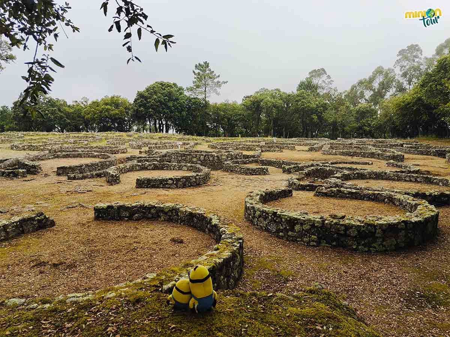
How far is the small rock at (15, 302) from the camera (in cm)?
446.5
